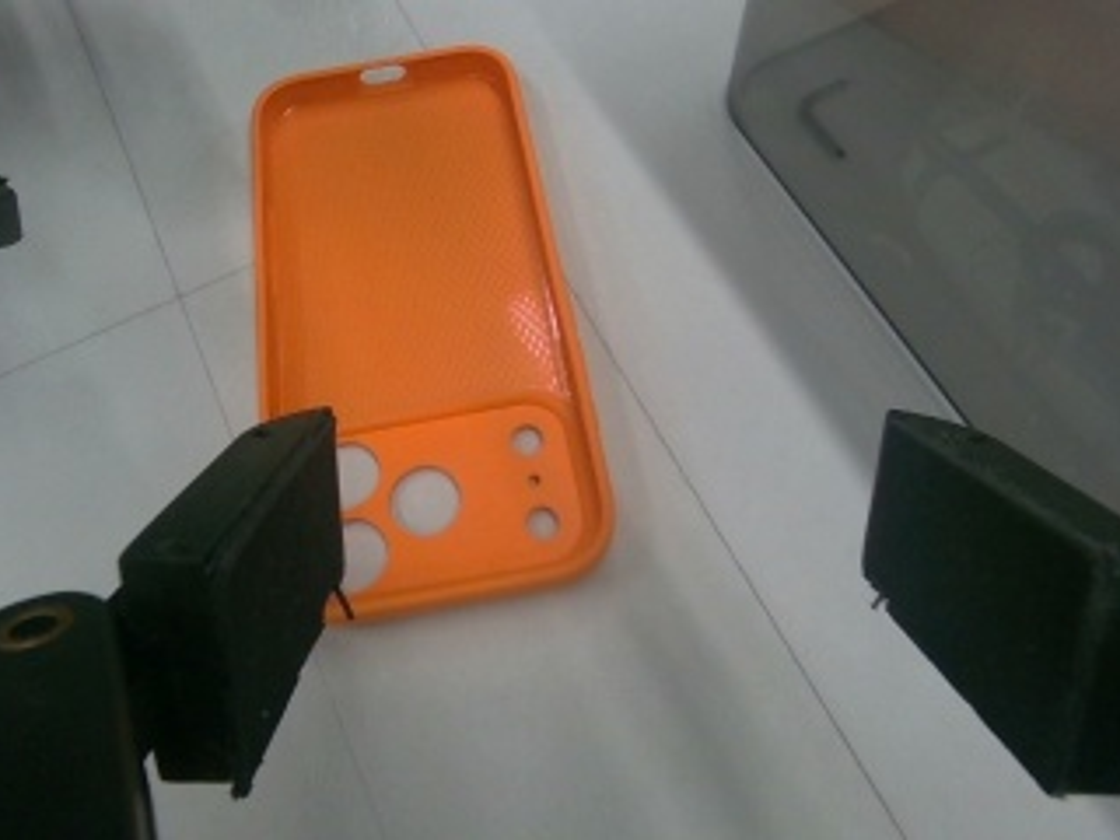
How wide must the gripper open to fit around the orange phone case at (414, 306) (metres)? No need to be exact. 0.08
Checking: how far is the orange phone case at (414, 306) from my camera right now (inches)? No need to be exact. 8
